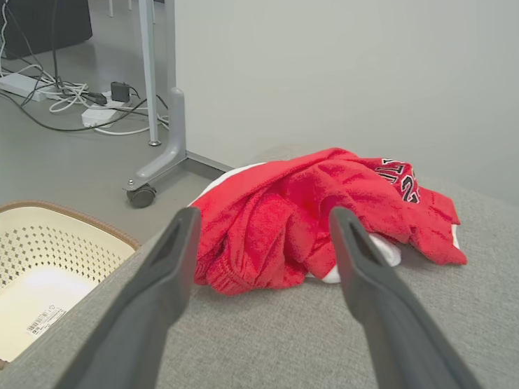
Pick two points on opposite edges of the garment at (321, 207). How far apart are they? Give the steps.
Physical size ≈ 9.3 cm
Opposite edges: (314, 153), (332, 282)
Size in pixels = √((332 − 314)² + (282 − 153)²) = 130 px
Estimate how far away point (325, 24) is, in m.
0.646
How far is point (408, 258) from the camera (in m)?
0.279
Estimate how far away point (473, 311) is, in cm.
24.2
